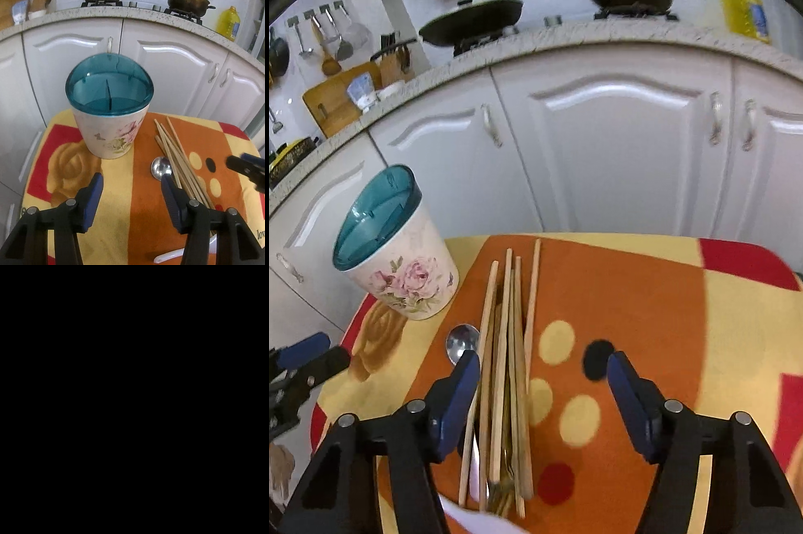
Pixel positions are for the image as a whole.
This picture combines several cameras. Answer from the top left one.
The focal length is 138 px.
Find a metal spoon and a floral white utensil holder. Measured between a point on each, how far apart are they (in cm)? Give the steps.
Metal spoon: at (160, 168), depth ≈ 22.1 cm
Floral white utensil holder: at (111, 134), depth ≈ 17.4 cm
Difference in the image plane ≈ 9.0 cm
Depth difference = 22.1 - 17.4 = 4.7 cm
Total distance = sqrt(difference in the image plane^2 + depth difference^2) = sqrt(9.0^2 + 4.7^2) = 10.2 cm
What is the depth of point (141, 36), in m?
0.384
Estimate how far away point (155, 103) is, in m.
0.635
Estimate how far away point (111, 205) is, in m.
0.192
